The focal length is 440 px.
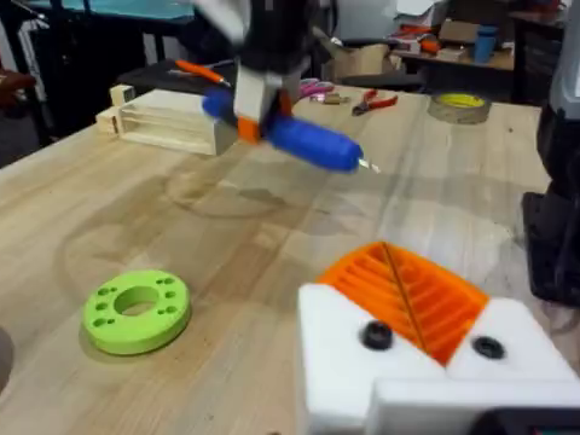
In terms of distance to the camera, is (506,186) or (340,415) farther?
(506,186)

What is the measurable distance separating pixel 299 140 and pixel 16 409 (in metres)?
0.30

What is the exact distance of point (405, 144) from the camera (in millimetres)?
705

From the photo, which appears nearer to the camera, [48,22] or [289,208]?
[289,208]

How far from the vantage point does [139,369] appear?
340mm

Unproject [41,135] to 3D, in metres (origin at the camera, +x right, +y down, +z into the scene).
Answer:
(-1.383, -0.454, 2.418)

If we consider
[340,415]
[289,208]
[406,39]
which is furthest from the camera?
[406,39]

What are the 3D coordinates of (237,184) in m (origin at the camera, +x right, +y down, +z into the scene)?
(-0.072, -0.045, 0.596)

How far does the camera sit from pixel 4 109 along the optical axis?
11.545ft

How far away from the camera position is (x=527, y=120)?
79.8 cm

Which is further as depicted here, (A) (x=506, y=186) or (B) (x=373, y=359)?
(A) (x=506, y=186)

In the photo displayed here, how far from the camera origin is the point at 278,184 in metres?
0.60

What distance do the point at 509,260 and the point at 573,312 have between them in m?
0.08

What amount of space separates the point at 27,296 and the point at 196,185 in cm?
25.0

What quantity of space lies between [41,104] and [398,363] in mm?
3145

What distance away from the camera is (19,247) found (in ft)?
1.55

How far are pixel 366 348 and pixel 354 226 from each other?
404 mm

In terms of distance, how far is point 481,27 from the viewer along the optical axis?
1.97 metres

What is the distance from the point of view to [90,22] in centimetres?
202.6

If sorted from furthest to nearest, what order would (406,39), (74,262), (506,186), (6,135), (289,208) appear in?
1. (6,135)
2. (406,39)
3. (506,186)
4. (289,208)
5. (74,262)

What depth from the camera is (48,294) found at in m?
0.41

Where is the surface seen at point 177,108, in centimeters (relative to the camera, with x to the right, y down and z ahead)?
(-17.9, -17.3, 69.5)

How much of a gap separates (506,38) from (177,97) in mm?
1990
